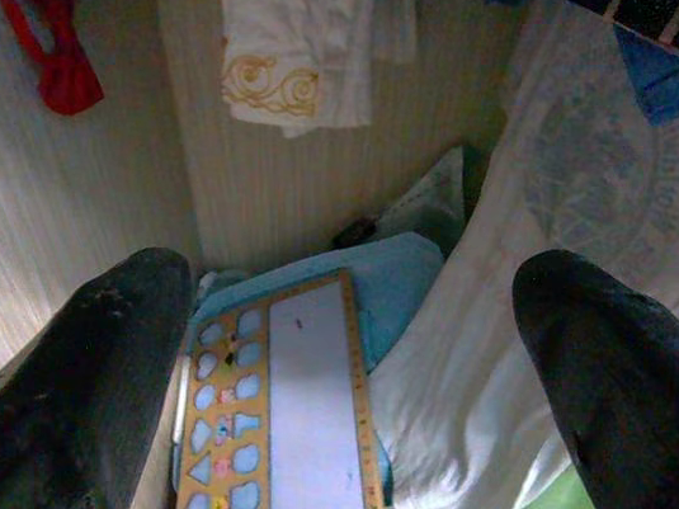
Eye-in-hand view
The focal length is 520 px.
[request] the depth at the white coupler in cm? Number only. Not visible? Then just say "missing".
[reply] missing
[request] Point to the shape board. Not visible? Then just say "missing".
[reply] (282, 439)
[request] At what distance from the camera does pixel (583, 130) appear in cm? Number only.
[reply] 30.7
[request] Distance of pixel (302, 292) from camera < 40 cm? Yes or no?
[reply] no
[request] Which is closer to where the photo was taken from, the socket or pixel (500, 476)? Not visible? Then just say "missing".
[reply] missing
